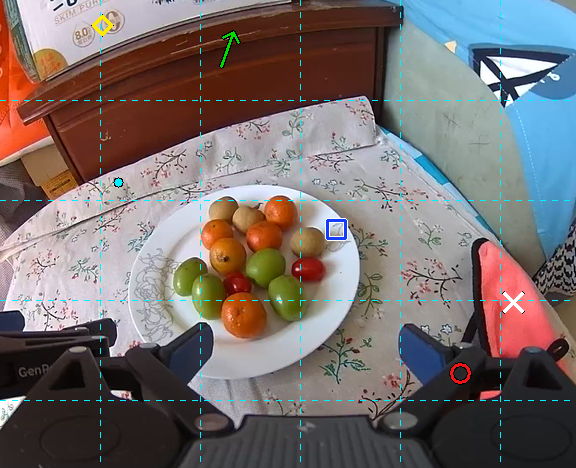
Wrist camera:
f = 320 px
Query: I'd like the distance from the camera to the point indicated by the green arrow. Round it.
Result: 30 centimetres
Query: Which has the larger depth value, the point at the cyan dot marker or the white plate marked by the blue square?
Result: the point at the cyan dot marker
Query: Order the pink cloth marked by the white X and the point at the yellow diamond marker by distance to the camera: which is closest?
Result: the pink cloth marked by the white X
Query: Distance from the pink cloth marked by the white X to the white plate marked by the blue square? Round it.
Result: 17 centimetres
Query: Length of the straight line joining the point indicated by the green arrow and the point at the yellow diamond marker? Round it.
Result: 18 centimetres
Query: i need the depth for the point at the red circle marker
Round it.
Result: 7 centimetres
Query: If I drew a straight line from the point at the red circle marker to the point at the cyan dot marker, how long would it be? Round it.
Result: 40 centimetres
